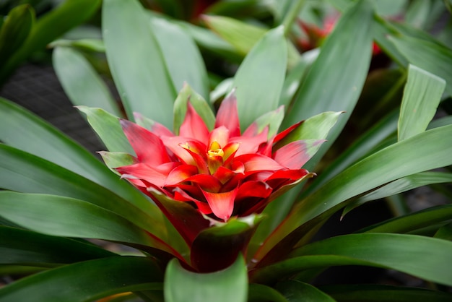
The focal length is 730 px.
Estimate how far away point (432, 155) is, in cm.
40.5
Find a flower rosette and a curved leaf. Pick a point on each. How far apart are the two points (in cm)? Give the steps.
Flower rosette: at (214, 173), depth ≈ 41.6 cm
Curved leaf: at (263, 81), depth ≈ 50.3 cm
Gap across the image ≈ 6.9 cm
Depth gap = 50.3 − 41.6 = 8.7 cm
Distance = √(gap across the image² + depth gap²) = √(6.9² + 8.7²) = 11.1 cm
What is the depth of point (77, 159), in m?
0.48
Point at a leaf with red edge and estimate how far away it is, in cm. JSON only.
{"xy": [222, 243], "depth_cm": 39.7}
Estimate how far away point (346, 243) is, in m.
0.41
